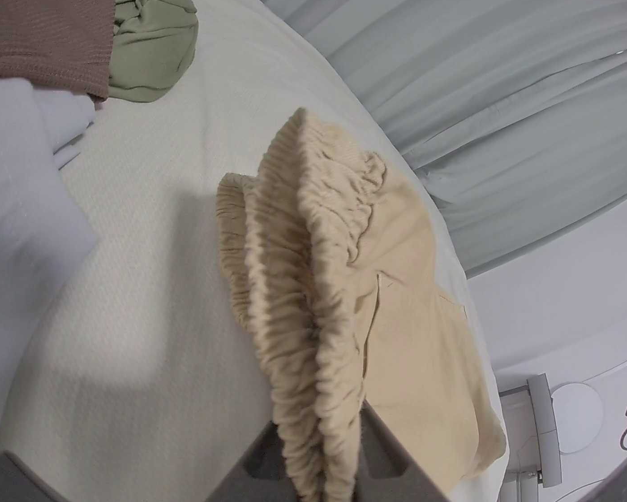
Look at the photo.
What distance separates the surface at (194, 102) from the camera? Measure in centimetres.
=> That's 14.1 centimetres.
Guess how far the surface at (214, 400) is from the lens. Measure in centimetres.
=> That's 7.5 centimetres.
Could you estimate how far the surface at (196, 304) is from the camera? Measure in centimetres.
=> Its depth is about 9.0 centimetres.
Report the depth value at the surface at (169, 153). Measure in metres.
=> Roughly 0.110 metres from the viewpoint.
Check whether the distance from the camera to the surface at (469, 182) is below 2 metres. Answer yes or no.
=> yes
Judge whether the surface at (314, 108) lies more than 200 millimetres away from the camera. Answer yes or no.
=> yes
